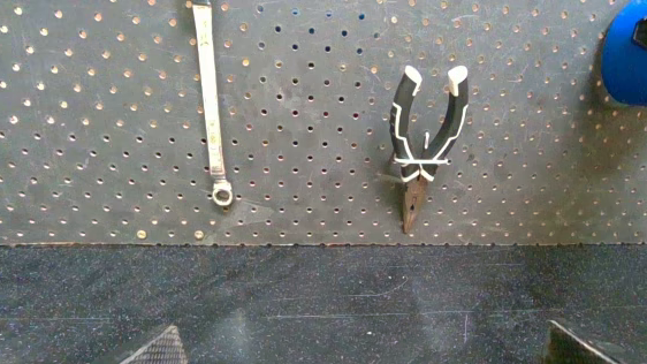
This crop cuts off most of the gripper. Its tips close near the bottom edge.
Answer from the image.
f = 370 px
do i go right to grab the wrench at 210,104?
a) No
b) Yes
a)
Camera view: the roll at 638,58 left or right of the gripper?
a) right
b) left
a)
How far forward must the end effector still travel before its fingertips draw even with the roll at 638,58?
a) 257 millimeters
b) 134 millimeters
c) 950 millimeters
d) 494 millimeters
a)
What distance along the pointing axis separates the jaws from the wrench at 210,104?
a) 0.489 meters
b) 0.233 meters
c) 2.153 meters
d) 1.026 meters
b)
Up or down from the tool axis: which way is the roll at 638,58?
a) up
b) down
a)
